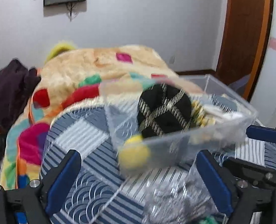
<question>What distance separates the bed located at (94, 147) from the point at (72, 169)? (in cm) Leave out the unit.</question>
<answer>15.3</answer>
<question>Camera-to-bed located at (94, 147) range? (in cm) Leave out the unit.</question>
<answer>23.9</answer>
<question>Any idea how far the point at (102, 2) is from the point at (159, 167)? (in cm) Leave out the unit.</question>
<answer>151.8</answer>
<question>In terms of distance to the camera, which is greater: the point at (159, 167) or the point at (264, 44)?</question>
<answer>point at (264, 44)</answer>
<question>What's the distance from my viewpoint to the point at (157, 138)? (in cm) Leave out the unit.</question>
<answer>16.8</answer>
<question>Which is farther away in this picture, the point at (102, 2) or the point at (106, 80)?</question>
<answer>point at (102, 2)</answer>
